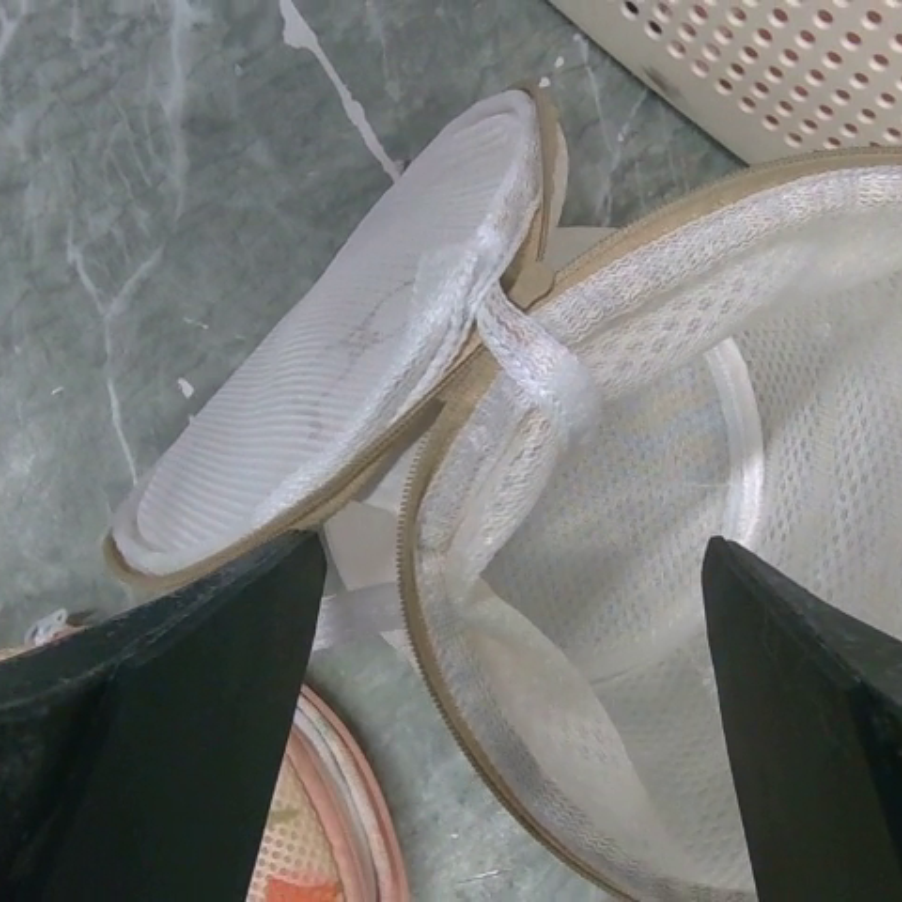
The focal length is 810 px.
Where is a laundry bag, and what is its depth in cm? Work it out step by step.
Pixel: (483, 403)
Endpoints: (487, 783), (894, 151)
Size in the image = sqrt((894 - 487)**2 + (783 - 151)**2) = 752 px
Actual size ~ 14.1 cm
Distance = focal length * actual size / size in the image = 810 * 14.1 / 752 = 15.2 cm
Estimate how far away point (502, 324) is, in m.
0.14
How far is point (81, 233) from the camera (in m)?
0.27
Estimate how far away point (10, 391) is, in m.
0.26
